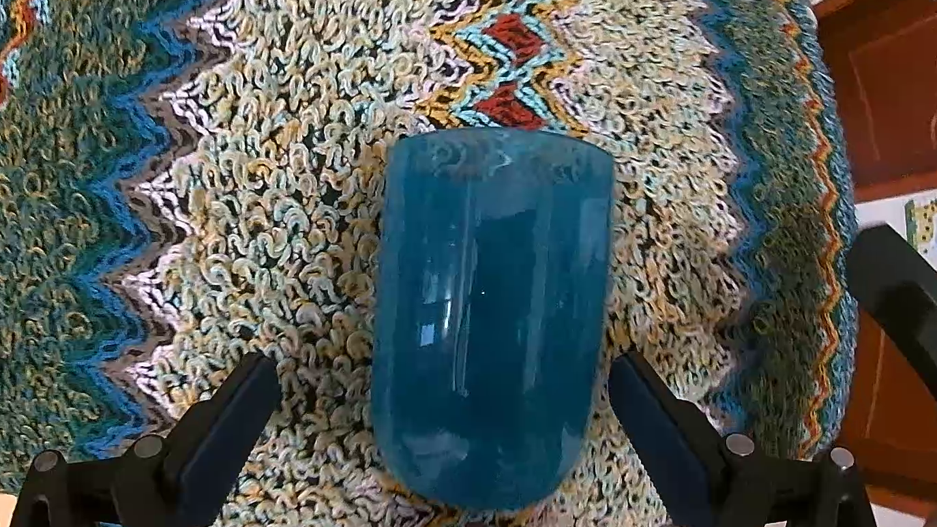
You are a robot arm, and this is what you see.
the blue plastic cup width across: 6.1 centimetres
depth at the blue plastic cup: 9.8 centimetres
